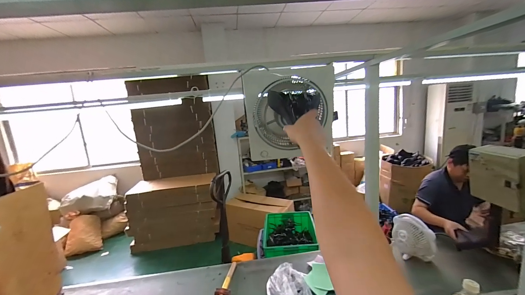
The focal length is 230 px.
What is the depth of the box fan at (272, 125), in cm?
85.3
